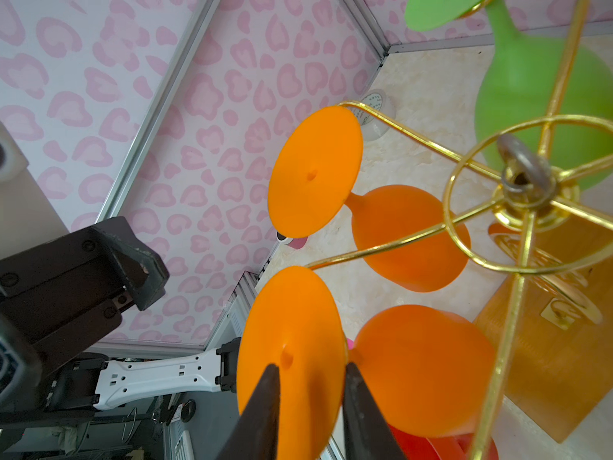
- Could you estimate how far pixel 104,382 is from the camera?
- 16.7 inches
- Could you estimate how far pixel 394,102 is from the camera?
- 23.7 inches
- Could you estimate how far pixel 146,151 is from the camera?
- 21.4 inches
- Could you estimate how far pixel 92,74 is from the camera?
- 19.1 inches
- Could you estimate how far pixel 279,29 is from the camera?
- 23.5 inches
